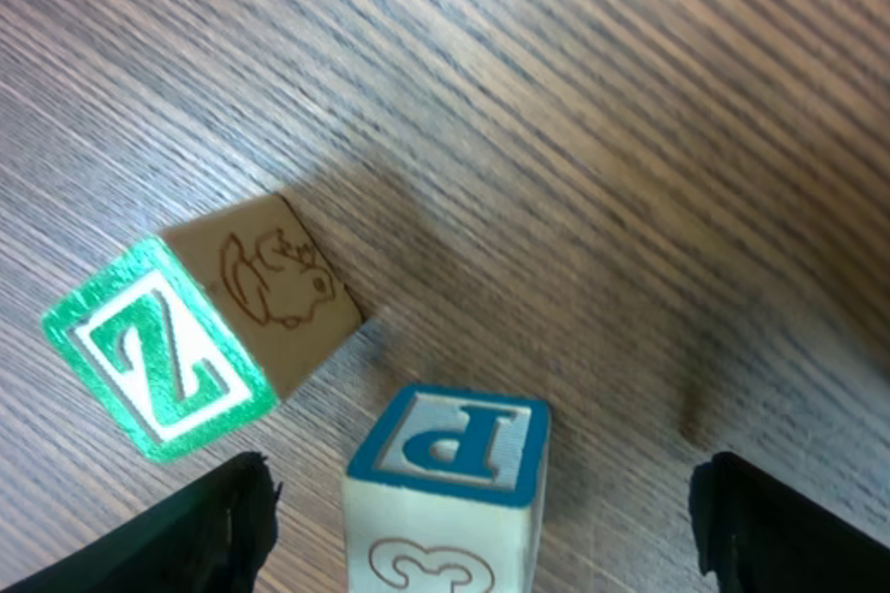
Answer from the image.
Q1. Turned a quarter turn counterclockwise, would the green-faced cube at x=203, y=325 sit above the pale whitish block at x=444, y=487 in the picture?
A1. no

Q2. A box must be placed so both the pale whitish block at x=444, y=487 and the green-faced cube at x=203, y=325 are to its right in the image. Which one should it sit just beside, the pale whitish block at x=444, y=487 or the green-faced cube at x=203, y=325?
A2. the green-faced cube

